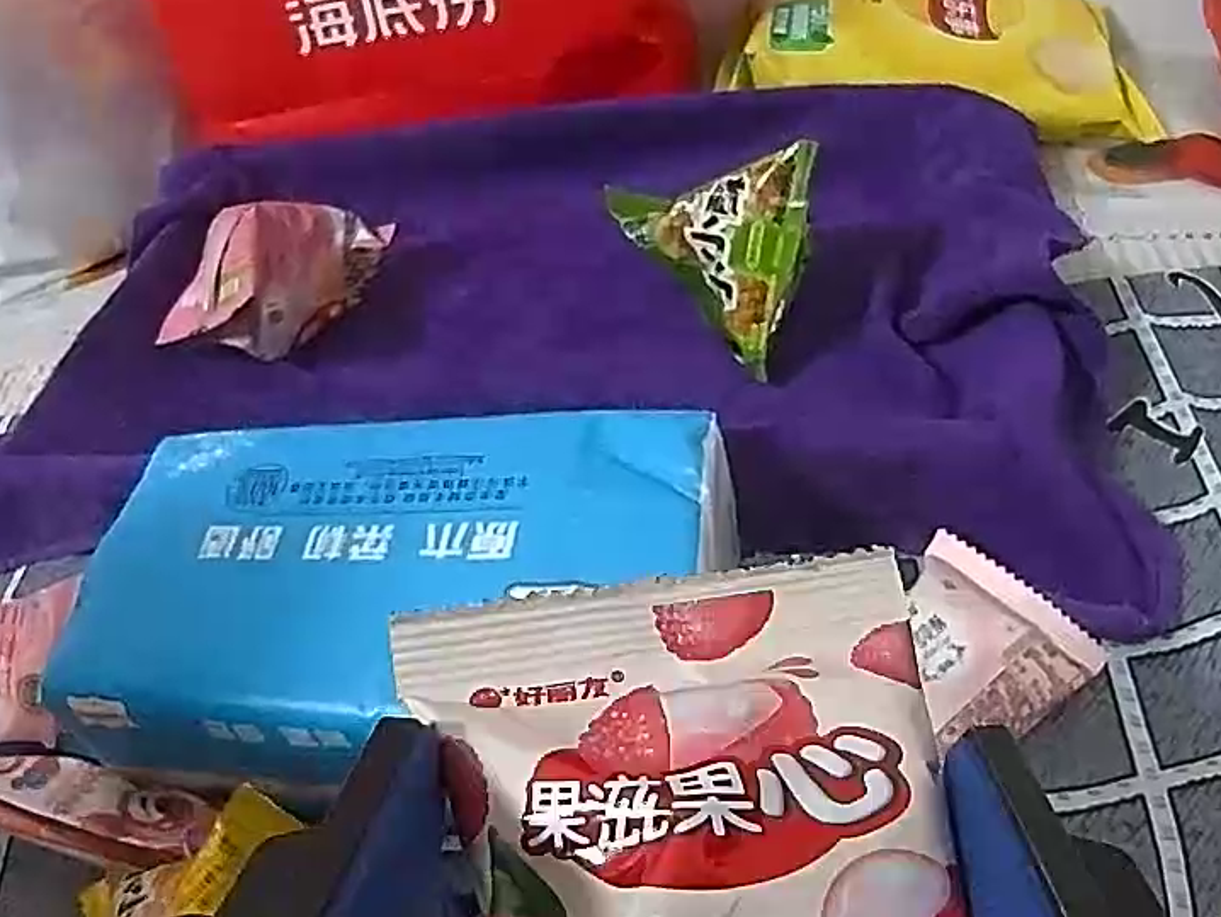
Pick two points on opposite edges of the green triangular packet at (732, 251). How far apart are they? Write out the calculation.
Actual size ~ 6.4 cm
Opposite edges: (713, 179), (765, 376)
Apparent size = sqrt((765 - 713)**2 + (376 - 179)**2) = 204 px
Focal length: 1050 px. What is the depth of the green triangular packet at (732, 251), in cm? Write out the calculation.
Distance = focal length * actual size / apparent size = 1050 * 6.4 / 204 = 32.9 cm
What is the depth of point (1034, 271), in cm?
27.3
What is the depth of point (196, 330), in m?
0.335
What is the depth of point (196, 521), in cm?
23.0
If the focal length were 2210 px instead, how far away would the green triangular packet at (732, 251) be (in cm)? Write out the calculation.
Distance = focal length * actual size / apparent size = 2210 * 6.4 / 204 = 69.3 cm
